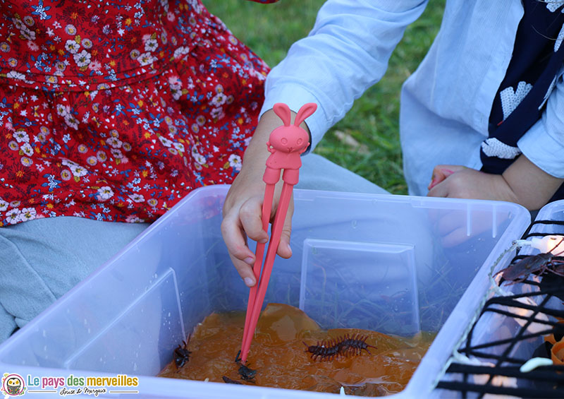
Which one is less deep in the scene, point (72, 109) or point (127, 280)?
Point (127, 280)
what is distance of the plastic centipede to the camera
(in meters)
0.778 m
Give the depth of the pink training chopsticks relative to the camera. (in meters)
0.686 m
